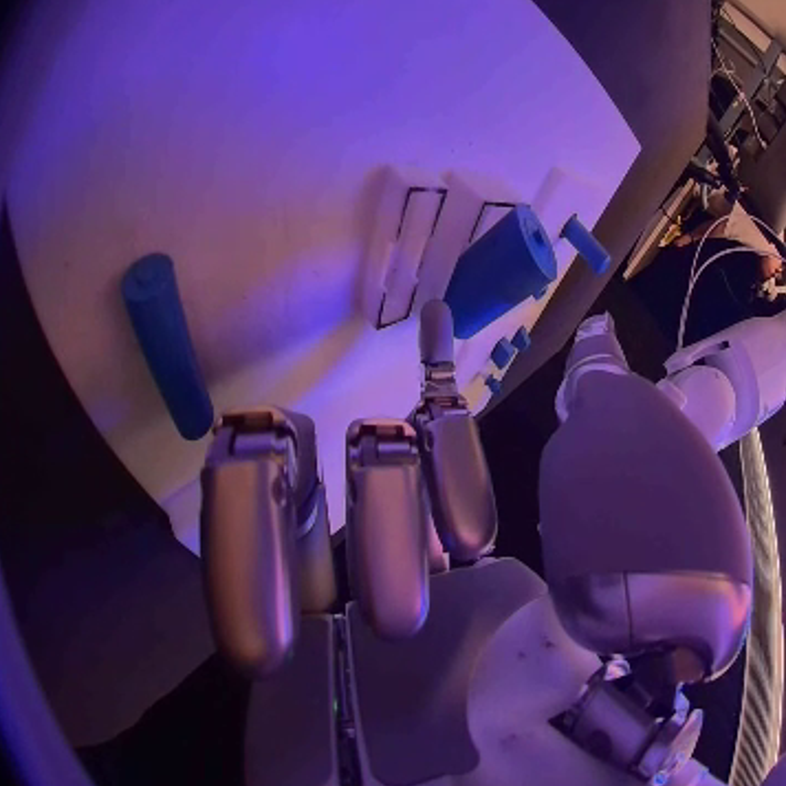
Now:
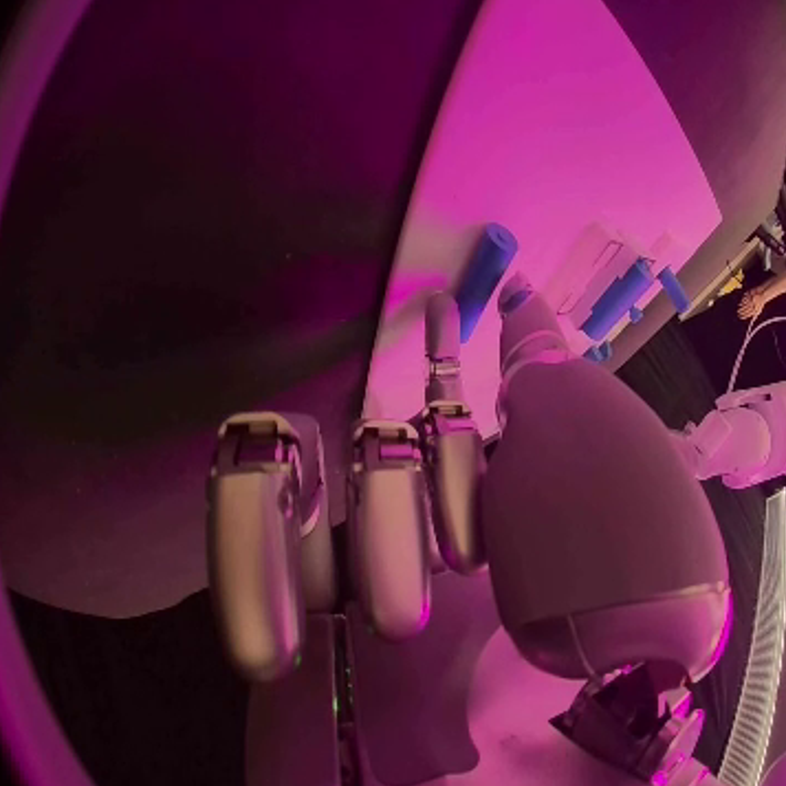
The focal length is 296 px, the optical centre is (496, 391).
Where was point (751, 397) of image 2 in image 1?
[706, 349]
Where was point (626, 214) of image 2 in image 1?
[451, 150]
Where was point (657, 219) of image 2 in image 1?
[525, 151]
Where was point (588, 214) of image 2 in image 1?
[360, 168]
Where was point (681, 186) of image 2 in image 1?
[550, 92]
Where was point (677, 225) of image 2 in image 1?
[569, 160]
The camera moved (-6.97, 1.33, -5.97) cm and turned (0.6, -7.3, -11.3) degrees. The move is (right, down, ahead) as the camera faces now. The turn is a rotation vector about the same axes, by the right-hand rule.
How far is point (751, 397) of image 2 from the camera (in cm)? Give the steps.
Same point in image 1: (706, 349)
Lens distortion: too large to triangulate
Estimated depth: about 33.0 cm
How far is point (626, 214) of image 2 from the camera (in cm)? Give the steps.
Same point in image 1: (451, 150)
Lens distortion: too large to triangulate
Estimated depth: about 16.0 cm
